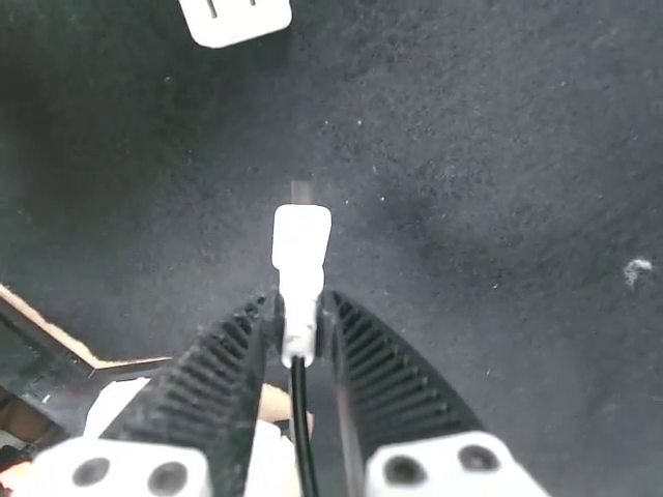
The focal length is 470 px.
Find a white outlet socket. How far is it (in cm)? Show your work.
Pixel: (235, 21)
Edges: (186, 24), (289, 24)
Apparent span = 289 - 186 = 103 px
Actual span: about 3.3 cm
Depth = focal length * actual span / apparent span = 470 * 3.3 / 103 = 15.1 cm
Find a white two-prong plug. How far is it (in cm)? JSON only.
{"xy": [301, 254], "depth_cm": 12.7}
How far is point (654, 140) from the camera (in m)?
0.17
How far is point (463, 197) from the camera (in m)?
0.18
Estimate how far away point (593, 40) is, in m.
0.15
